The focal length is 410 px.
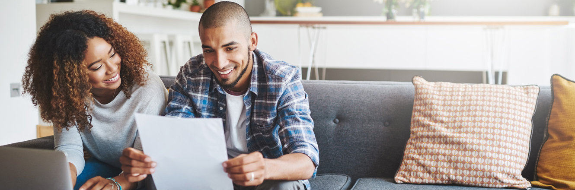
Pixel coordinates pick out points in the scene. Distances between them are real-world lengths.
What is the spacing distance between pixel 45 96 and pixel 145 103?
277mm

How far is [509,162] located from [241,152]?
0.87m

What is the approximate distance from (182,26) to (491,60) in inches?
137

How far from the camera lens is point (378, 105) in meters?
1.57

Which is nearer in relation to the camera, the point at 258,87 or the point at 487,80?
the point at 258,87

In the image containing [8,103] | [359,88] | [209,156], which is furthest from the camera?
[8,103]

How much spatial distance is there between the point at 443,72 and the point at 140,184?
4112mm

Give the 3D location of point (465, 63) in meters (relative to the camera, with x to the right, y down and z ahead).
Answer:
(1.97, -0.35, 4.50)

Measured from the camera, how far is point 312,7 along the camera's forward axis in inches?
193

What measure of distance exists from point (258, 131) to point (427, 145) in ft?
1.91

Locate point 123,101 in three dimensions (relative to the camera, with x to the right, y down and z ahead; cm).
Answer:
(-51, 2, 127)

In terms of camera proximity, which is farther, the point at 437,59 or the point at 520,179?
the point at 437,59

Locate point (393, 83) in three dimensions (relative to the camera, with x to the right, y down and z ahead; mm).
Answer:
(424, -44, 1622)

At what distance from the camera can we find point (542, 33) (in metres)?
4.23

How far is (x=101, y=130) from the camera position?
1265 millimetres

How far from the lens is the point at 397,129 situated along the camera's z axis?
156 centimetres

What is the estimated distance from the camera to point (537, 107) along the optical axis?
4.88ft

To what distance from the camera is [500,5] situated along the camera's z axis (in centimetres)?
472

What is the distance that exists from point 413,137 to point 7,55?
214cm

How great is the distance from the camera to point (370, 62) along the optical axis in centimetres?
478

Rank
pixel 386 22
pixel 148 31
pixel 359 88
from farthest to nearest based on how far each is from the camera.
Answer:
1. pixel 148 31
2. pixel 386 22
3. pixel 359 88

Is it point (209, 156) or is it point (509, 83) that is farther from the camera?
point (509, 83)

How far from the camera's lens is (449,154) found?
53.0 inches
